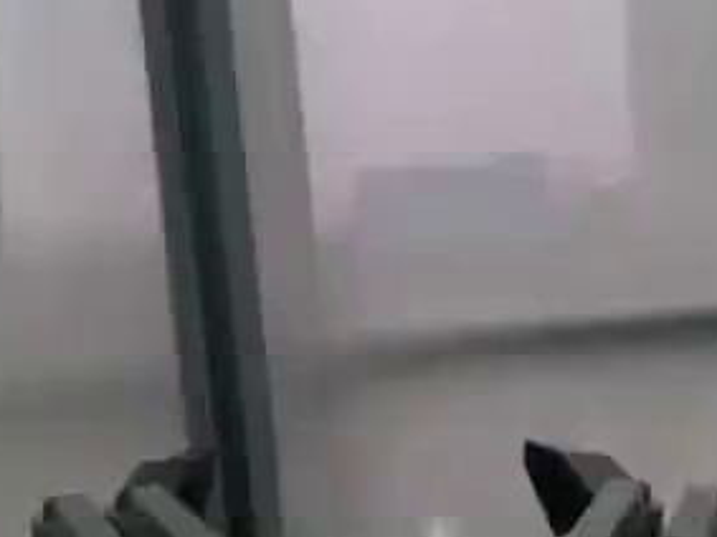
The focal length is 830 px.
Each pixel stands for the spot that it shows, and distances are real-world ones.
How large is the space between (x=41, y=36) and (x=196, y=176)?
235 millimetres

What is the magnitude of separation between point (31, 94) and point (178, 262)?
0.25m

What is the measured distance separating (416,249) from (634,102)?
0.26m

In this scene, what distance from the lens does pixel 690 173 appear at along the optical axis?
2.621 ft

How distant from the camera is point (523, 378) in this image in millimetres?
839

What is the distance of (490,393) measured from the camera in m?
0.85

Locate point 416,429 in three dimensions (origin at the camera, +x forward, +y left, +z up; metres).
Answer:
(0.863, -0.060, -0.167)

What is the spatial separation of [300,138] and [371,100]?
8.4 centimetres

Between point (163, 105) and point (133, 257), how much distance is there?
0.17 meters

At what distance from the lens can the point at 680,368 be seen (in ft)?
2.66

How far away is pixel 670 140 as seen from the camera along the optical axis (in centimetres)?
80.0

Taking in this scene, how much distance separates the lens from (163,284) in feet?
2.96

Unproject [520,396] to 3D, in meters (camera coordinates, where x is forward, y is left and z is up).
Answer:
(0.841, -0.163, -0.129)

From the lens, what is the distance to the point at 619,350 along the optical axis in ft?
2.69

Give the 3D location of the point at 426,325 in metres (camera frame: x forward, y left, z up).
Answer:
(0.855, -0.069, -0.059)

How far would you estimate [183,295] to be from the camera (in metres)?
0.90

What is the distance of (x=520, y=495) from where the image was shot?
2.775 feet

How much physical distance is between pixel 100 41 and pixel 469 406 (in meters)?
0.56
